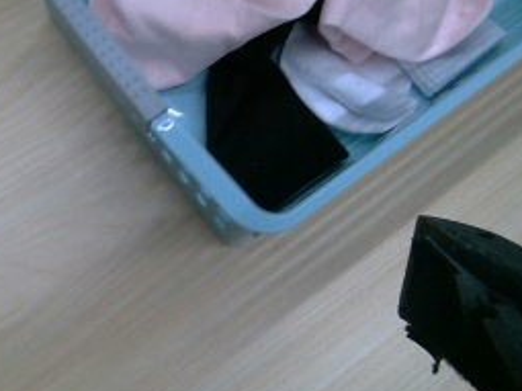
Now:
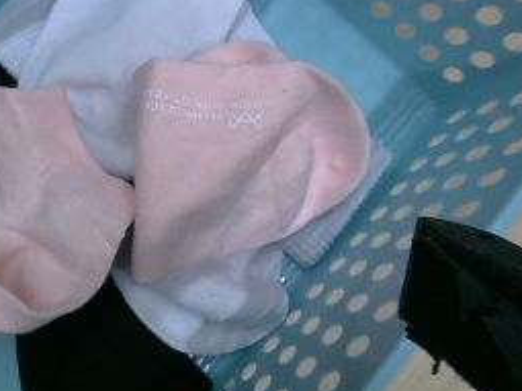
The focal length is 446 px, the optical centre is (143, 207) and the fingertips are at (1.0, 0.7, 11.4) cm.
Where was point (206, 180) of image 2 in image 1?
out of view
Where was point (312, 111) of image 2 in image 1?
out of view
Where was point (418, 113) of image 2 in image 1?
out of view
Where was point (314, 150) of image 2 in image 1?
out of view
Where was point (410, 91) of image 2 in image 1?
out of view
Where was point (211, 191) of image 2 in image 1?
out of view
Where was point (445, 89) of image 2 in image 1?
out of view
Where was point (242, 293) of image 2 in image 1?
[381, 88]
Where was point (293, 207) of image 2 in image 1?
[431, 28]
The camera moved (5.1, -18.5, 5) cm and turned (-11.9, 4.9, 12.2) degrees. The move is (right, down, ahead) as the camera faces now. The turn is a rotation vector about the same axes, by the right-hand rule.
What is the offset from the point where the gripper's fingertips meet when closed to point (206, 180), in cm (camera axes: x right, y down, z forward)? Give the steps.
Same point in image 1: out of view, so can't triangulate
Depth by eye: about 15.8 cm
Right of the camera = (x - centre x) * depth / focal length = (206 - 143) * 15.8 / 446 = 2.2 cm
Down from the camera = (y - centre y) * depth / focal length = (180 - 207) * 15.8 / 446 = -1.0 cm
From the fingertips = (right, down, depth) - fingertips = (2.2, -1.0, 15.8) - (1.0, 0.7, 11.4) = (1.2, -1.7, 4.4) cm
Would the fingertips close on that exact spot? no
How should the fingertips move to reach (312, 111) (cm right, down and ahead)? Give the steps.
Same point in image 1: out of view, so can't triangulate
Depth by eye: about 17.0 cm
Right of the camera = (x - centre x) * depth / focal length = (312 - 143) * 17.0 / 446 = 6.4 cm
Down from the camera = (y - centre y) * depth / focal length = (111 - 207) * 17.0 / 446 = -3.7 cm
From the fingertips = (right, down, depth) - fingertips = (6.4, -3.7, 17.0) - (1.0, 0.7, 11.4) = (5.4, -4.4, 5.6) cm
Would the fingertips close on that exact spot? no
